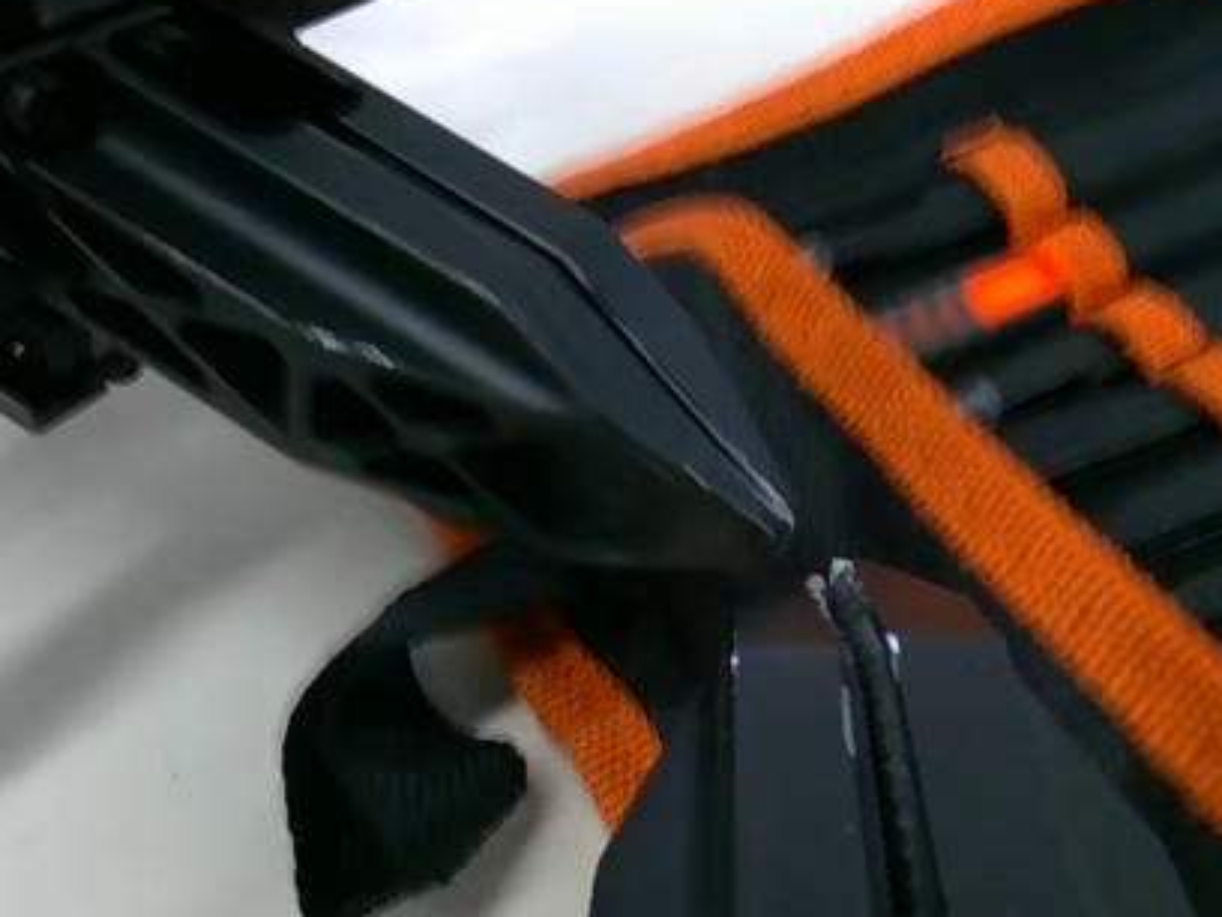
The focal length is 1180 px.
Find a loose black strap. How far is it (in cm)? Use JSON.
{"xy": [402, 768], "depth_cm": 11.8}
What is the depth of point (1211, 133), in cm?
18.0
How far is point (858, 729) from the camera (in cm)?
7.3
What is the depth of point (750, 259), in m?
0.157
